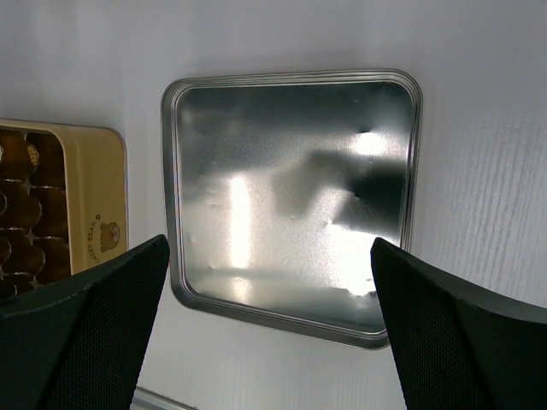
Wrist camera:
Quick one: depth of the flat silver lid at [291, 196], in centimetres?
From the lens, the flat silver lid at [291, 196] is about 24.4 centimetres away.
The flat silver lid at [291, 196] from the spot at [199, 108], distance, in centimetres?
From the flat silver lid at [291, 196] to the spot at [199, 108] it is 9.8 centimetres.
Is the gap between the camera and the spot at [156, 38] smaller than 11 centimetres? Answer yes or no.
no
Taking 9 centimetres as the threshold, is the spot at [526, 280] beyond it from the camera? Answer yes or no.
yes
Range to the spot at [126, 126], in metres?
The spot at [126, 126] sits 0.286 metres from the camera.
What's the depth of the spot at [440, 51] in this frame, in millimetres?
The spot at [440, 51] appears at a camera distance of 194 millimetres.
